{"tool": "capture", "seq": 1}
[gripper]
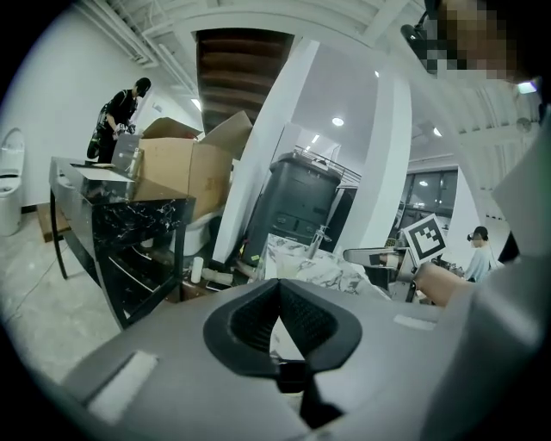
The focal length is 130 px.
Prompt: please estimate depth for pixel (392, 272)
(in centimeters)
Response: 19.1 centimetres

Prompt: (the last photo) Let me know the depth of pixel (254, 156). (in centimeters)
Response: 78.3 centimetres

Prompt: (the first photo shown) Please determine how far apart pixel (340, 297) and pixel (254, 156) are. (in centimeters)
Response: 86.4 centimetres

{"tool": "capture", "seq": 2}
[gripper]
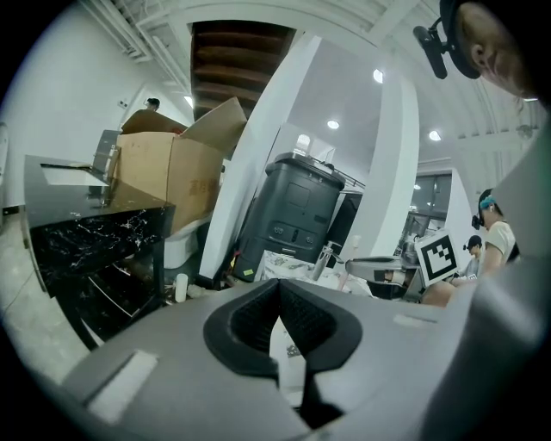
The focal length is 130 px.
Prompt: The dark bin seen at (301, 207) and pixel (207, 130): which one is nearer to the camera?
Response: pixel (207, 130)

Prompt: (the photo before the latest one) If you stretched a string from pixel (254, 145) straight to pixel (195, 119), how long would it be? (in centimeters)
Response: 353.8 centimetres

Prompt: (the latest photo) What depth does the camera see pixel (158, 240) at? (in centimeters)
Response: 40.6 centimetres

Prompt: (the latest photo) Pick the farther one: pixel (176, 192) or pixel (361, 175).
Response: pixel (361, 175)

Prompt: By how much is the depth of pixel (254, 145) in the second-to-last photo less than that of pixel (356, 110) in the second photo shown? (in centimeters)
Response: 214.6 centimetres

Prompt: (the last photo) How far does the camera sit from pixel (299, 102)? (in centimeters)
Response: 304.0 centimetres

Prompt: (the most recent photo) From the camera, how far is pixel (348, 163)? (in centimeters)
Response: 405.5 centimetres

